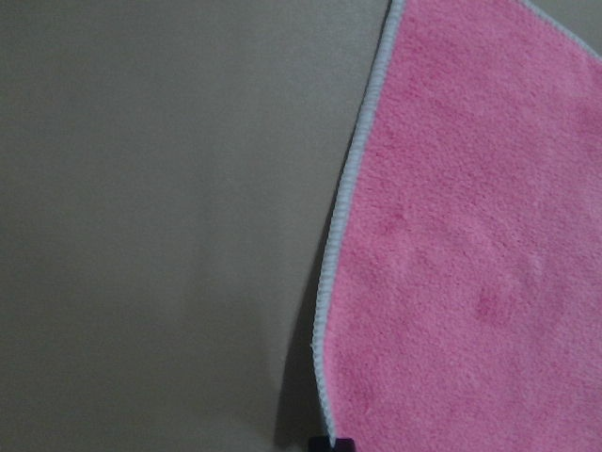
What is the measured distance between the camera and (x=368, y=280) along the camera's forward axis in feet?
0.595

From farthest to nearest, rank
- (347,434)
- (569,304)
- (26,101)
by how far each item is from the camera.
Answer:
1. (569,304)
2. (347,434)
3. (26,101)

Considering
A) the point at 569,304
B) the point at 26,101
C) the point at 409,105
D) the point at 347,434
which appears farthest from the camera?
the point at 569,304

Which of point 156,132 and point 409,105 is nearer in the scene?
point 156,132

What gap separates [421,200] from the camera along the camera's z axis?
0.193 meters

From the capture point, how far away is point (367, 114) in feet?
0.613

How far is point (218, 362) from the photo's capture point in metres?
0.161

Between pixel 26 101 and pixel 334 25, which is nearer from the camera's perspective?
pixel 26 101

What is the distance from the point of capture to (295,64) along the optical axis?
0.584ft

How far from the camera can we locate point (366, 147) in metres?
0.186

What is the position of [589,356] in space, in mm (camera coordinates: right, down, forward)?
(150, 67, 226)

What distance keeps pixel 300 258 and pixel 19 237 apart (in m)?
0.097

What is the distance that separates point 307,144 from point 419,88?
2.38 inches

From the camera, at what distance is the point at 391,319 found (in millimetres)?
184

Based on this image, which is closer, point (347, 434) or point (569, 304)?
point (347, 434)

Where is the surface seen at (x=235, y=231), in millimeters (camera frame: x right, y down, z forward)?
(-25, 1, 166)

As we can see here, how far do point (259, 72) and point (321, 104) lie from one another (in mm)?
28

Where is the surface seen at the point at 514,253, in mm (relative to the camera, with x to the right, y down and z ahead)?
(102, 12, 210)

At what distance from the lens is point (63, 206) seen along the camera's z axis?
5.72 inches

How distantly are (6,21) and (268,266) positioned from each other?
0.396 feet

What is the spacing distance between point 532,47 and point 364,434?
203mm

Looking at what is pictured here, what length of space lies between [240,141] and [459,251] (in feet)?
0.359

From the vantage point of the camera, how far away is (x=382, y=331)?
182mm
